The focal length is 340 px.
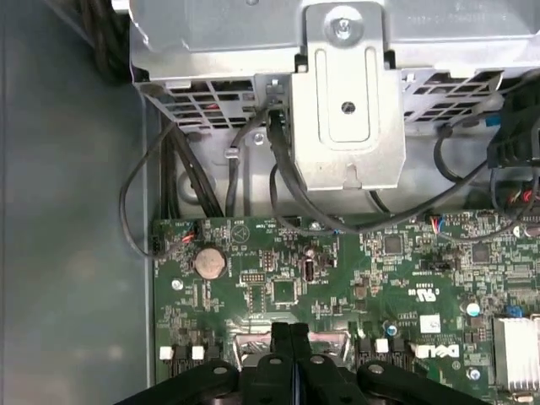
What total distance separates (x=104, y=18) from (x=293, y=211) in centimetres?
15.3

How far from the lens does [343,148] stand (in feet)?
0.477

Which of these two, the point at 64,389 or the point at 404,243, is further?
the point at 404,243

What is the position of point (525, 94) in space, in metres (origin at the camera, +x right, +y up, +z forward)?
(0.127, 0.056, 0.164)

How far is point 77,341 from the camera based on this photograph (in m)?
0.145

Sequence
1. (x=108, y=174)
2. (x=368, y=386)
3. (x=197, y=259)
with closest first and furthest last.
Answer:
(x=368, y=386) < (x=108, y=174) < (x=197, y=259)

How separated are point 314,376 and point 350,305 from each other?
0.131 m

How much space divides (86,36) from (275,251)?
0.520 ft

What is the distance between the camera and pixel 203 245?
0.743ft

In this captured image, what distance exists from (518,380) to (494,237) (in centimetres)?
9.0

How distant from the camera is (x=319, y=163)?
0.476 ft

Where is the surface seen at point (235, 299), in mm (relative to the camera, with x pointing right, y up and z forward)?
(-22, -63, 225)

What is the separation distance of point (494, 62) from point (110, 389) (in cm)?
24.5

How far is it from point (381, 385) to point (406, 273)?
135mm

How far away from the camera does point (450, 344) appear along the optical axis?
0.719ft

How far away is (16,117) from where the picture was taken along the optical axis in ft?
0.373

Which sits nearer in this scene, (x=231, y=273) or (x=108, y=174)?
(x=108, y=174)

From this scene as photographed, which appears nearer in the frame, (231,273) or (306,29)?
(306,29)

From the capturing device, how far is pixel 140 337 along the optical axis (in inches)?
8.27

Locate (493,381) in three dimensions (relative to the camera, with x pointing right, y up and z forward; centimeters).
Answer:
(14.8, -11.5, 21.7)

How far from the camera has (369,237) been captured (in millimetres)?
224

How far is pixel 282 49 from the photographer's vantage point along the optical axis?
149 mm

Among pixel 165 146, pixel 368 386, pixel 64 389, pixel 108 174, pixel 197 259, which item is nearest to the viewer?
pixel 368 386
